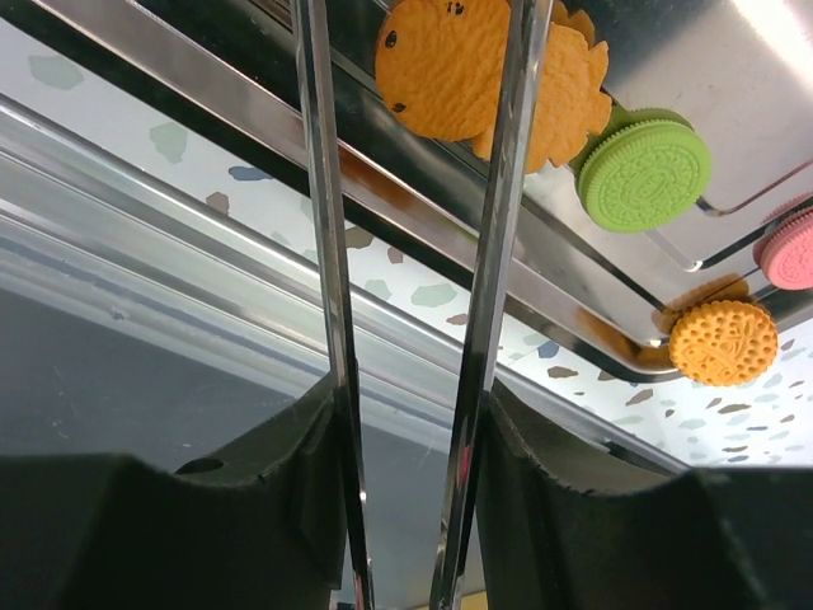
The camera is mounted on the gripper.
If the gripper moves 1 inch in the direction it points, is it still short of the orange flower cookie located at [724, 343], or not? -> yes
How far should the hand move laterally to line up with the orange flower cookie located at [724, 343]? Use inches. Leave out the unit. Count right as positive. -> 6.0
